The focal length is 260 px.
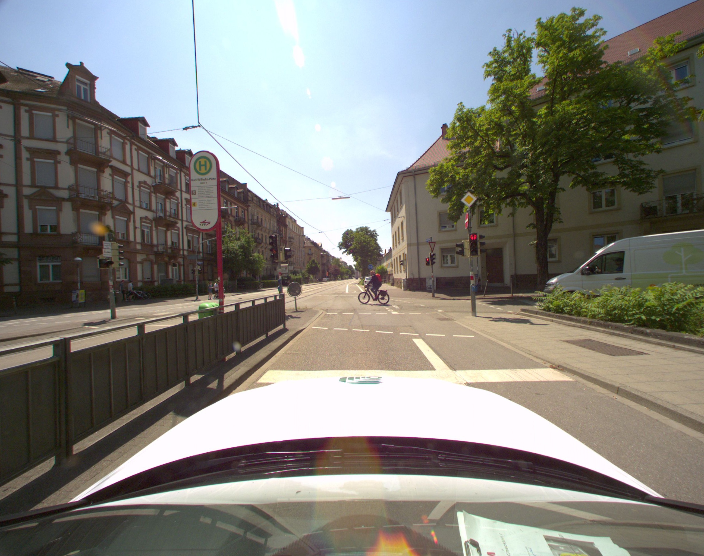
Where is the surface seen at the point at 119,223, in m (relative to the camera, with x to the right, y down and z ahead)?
(-21.76, -4.76, 24.14)

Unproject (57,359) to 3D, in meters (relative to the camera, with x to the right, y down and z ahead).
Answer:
(-6.21, 1.71, 5.47)

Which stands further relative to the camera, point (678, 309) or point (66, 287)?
point (66, 287)

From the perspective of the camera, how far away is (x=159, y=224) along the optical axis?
28.0 metres

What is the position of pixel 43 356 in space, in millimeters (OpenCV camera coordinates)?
(-6847, 1731, 5747)

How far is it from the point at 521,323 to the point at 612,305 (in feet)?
6.78

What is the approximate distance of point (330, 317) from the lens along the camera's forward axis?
1005 cm

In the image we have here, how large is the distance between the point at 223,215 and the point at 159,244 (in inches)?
1220

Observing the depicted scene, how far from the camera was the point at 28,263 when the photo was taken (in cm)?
1986

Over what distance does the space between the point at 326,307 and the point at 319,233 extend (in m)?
12.7

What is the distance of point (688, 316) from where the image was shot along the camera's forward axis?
551 centimetres

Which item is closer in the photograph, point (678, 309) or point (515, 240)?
point (678, 309)

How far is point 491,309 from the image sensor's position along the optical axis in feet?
36.6

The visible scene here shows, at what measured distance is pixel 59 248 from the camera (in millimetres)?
20493

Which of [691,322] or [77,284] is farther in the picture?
[77,284]

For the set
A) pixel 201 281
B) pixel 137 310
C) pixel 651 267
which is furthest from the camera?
pixel 201 281

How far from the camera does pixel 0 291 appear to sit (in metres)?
19.2

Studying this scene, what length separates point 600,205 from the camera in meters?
17.3

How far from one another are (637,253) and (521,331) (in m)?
5.34

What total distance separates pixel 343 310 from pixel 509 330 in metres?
6.69

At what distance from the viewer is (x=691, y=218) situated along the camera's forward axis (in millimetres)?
14428

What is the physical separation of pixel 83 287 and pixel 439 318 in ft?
90.9

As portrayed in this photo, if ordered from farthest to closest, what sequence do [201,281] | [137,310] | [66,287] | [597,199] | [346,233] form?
[346,233] > [201,281] > [66,287] > [597,199] > [137,310]
